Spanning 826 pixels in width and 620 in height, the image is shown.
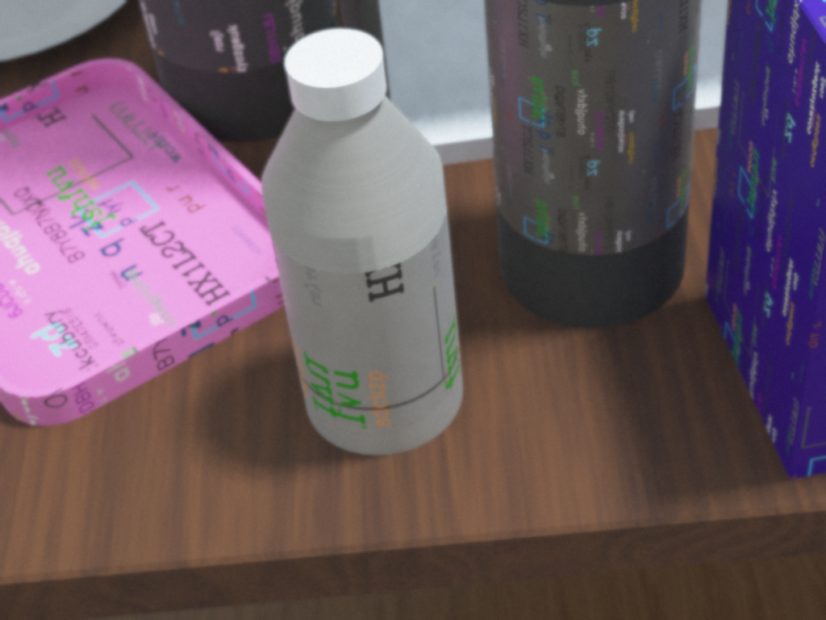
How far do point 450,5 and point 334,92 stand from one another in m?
0.30

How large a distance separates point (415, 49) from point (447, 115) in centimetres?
5.4

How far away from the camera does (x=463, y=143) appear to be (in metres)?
0.65

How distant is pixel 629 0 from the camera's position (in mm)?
472

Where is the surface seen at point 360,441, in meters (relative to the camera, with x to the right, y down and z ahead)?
(-0.019, 0.048, 0.538)

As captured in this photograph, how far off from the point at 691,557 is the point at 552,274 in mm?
118

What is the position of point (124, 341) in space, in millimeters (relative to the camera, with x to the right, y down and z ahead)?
(-117, 13, 592)

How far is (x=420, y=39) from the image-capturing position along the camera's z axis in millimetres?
706

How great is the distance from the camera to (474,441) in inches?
21.38

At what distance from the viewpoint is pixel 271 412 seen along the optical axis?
0.56m

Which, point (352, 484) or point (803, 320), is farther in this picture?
point (352, 484)

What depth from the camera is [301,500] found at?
0.53 m

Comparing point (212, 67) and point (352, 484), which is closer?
point (352, 484)

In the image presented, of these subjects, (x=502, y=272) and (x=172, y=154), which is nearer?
(x=502, y=272)

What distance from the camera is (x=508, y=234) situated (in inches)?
22.49

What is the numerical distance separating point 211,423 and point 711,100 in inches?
10.55

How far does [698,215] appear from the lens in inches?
24.39
